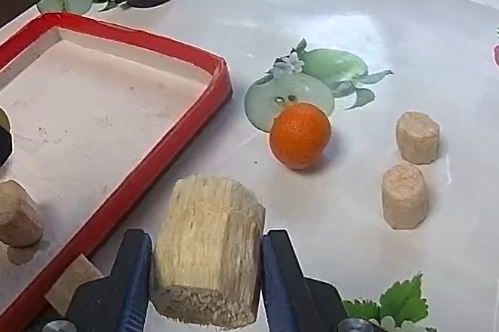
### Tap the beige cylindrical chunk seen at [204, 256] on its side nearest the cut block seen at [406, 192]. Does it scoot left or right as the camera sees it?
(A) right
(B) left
B

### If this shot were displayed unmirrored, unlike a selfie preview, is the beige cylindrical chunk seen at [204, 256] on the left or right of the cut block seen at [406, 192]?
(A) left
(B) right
A

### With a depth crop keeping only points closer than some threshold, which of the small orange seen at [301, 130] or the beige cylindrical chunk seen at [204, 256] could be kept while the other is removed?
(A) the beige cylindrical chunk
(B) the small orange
A

